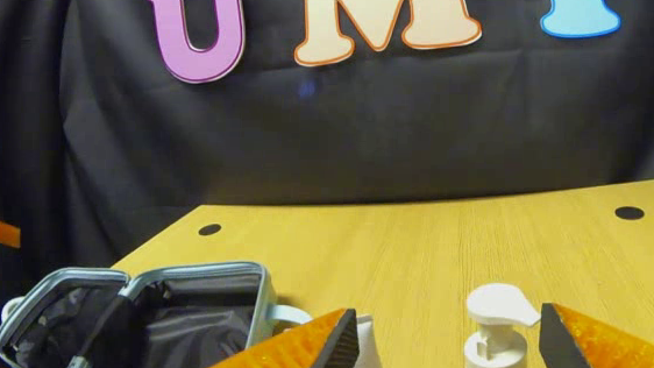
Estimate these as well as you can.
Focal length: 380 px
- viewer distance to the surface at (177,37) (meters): 0.768
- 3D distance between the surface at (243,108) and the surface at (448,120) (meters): 0.434
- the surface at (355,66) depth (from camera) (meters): 0.686
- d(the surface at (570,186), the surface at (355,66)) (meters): 0.529
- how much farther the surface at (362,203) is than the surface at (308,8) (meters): 0.131
